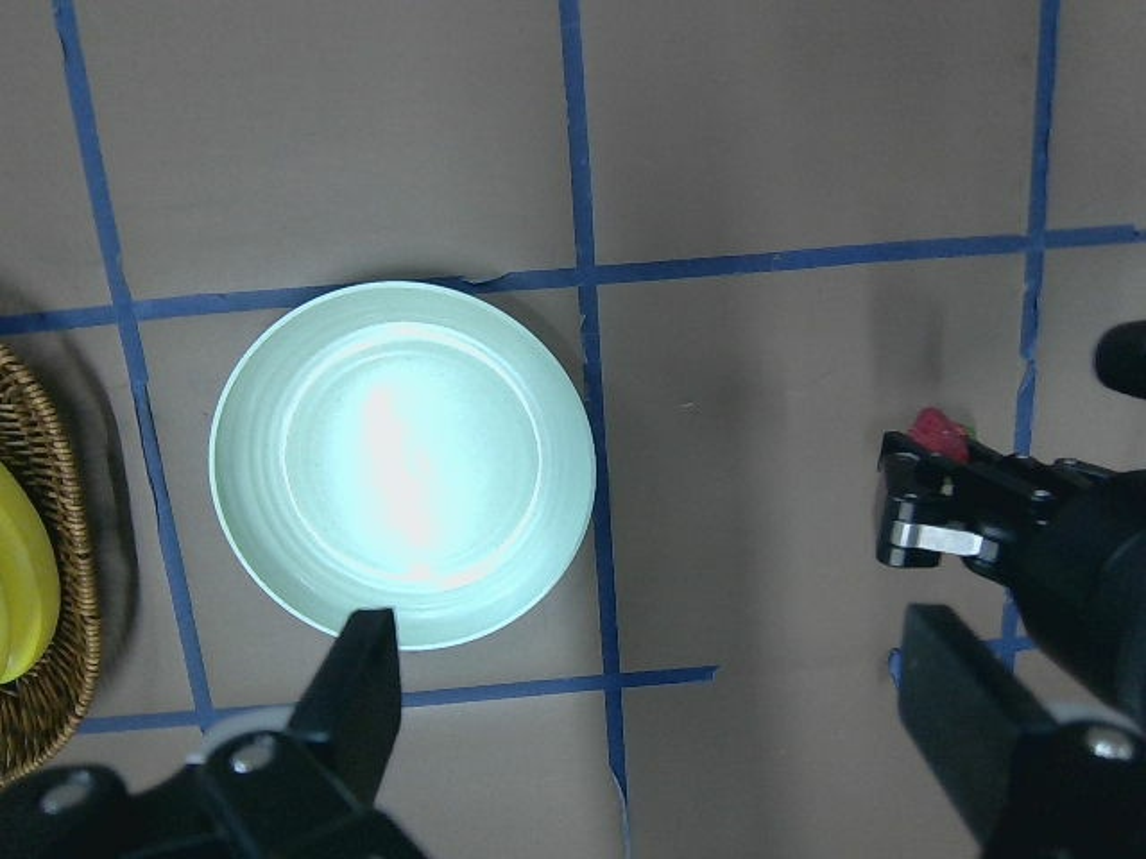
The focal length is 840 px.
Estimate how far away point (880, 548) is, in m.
0.313
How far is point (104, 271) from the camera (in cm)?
42.4
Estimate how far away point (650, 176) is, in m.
0.425
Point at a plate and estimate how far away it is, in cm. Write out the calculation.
Location: (403, 466)
Edge pixels: (214, 423), (591, 504)
Apparent span = √((591 - 214)² + (504 - 423)²) = 386 px
Physical span ≈ 19.8 cm
Depth = focal length · physical span / apparent span = 840 · 19.8 / 386 = 43.1 cm
